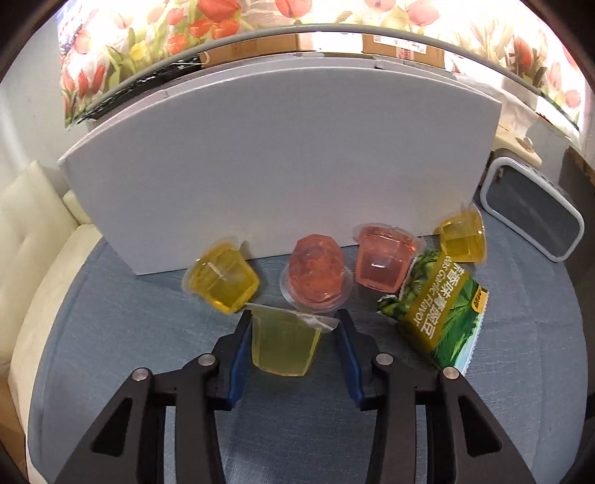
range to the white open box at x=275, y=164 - 0.107 meters
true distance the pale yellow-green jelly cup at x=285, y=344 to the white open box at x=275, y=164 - 0.087 meters
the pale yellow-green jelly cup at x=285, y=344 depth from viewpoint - 0.103 meters
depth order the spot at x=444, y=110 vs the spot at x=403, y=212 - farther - the spot at x=403, y=212
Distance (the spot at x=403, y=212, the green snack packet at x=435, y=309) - 0.068 meters
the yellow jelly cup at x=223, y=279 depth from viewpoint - 0.126 meters
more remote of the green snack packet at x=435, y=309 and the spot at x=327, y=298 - the spot at x=327, y=298
